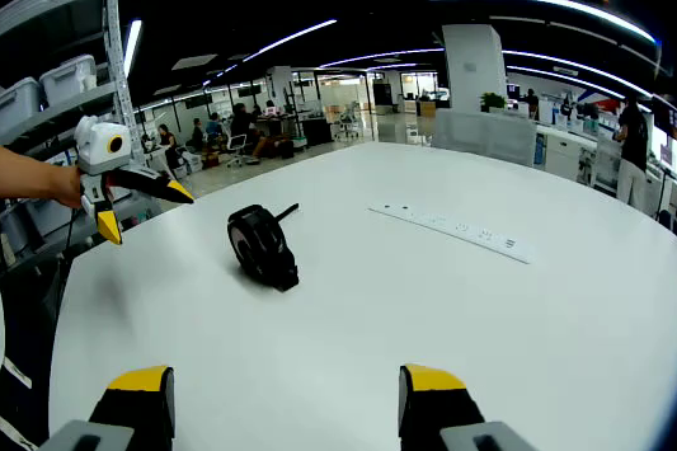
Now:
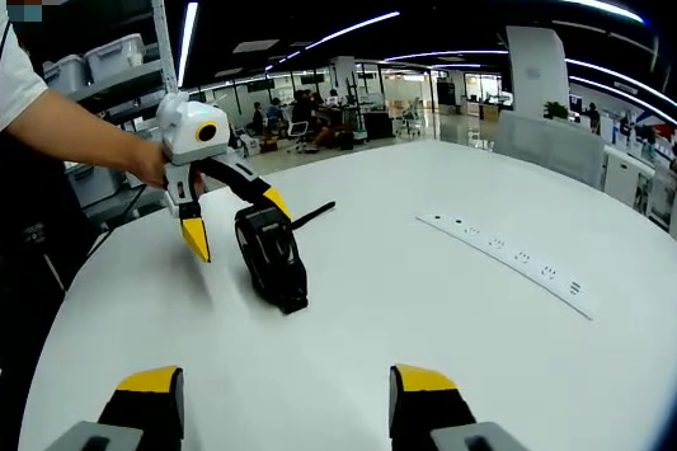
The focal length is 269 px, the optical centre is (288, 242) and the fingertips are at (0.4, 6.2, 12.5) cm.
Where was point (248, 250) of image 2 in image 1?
[244, 245]
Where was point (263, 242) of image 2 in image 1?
[259, 234]
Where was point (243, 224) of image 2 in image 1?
[239, 224]
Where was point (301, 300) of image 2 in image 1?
[293, 278]
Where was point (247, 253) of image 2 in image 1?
[242, 248]
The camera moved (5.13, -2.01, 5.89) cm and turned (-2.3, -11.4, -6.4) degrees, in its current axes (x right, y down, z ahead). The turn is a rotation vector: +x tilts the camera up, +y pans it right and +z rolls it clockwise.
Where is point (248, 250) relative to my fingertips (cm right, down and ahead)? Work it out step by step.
Same point in image 1: (244, 245)
Lens distortion: small
With the camera's turn undone = (244, 245) rotated by (2.3, 11.4, 6.4) degrees = (298, 232)
Disparity in x = 298 - 248 = 50 px
Pixels from centre = 298 - 288 = 10 px
Depth = (focal length * move right - pixels from centre * move ahead) / disparity = (269 * 5.13 - 10 * 5.89) / 50 = (1379.97 - 58.9) / 50 = 1321.07 / 50 = 26.4 cm
Right of the camera = (x - centre x) * depth / focal length = (248 - 288) * 26.4 / 269 = -3.9 cm
Down from the camera = (y - centre y) * depth / focal length = (250 - 242) * 26.4 / 269 = 0.8 cm
From the fingertips = (right, down, depth) - fingertips = (-3.9, 0.8, 26.4) - (0.4, 6.2, 12.5) = (-4.3, -5.4, 13.9) cm
Between the fingers? no
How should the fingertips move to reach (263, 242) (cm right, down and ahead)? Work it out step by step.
Same point in image 1: (259, 234)
Lens distortion: small
With the camera's turn undone = (259, 234) rotated by (2.3, 11.4, 6.4) degrees = (314, 223)
Disparity in x = 314 - 263 = 51 px
Pixels from centre = 314 - 288 = 26 px
Depth = (focal length * move right - pixels from centre * move ahead) / disparity = (269 * 5.13 - 26 * 5.89) / 51 = (1379.97 - 153.14) / 51 = 1226.83 / 51 = 24.1 cm
Right of the camera = (x - centre x) * depth / focal length = (263 - 288) * 24.1 / 269 = -2.2 cm
Down from the camera = (y - centre y) * depth / focal length = (242 - 242) * 24.1 / 269 = 0.0 cm
From the fingertips = (right, down, depth) - fingertips = (-2.2, 0.0, 24.1) - (0.4, 6.2, 12.5) = (-2.6, -6.2, 11.6) cm
Between the fingers? no
